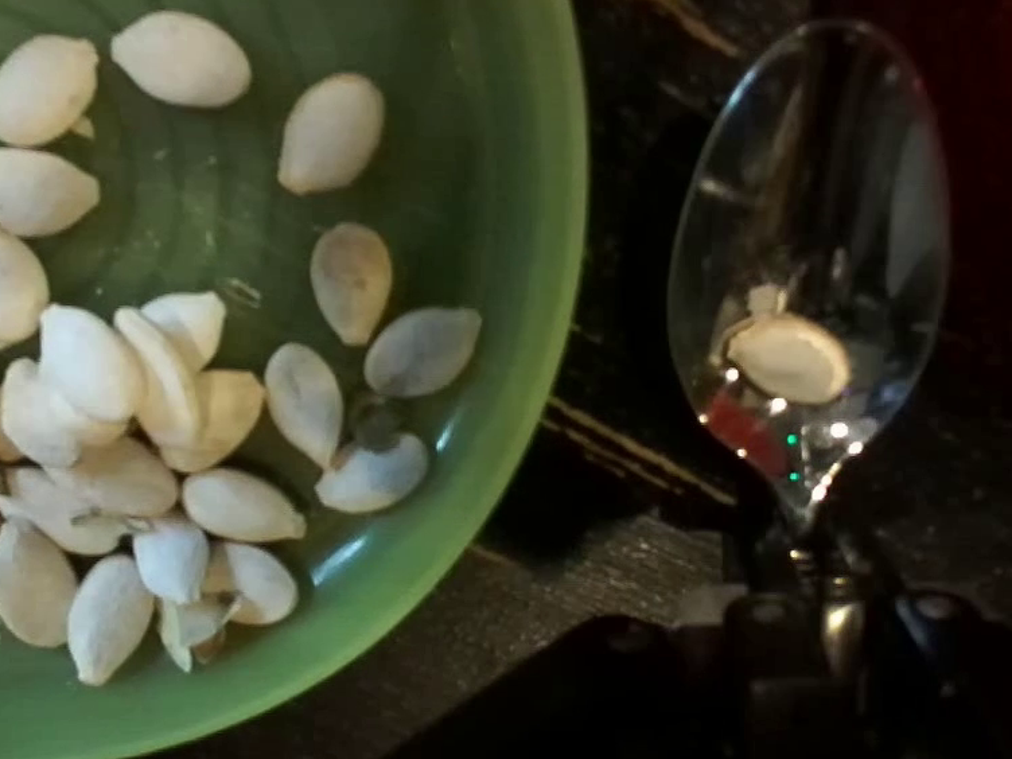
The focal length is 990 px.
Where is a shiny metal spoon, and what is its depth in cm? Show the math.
Location: (809, 269)
Endpoints: (757, 468), (874, 27)
Span in the image = √((874 − 757)² + (468 − 27)²) = 456 px
Physical span ≈ 6.5 cm
Depth = focal length × physical span ÷ span in the image = 990 × 6.5 ÷ 456 = 14.1 cm
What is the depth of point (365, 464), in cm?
16.1
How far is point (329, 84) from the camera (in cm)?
14.7
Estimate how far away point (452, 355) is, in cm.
15.8
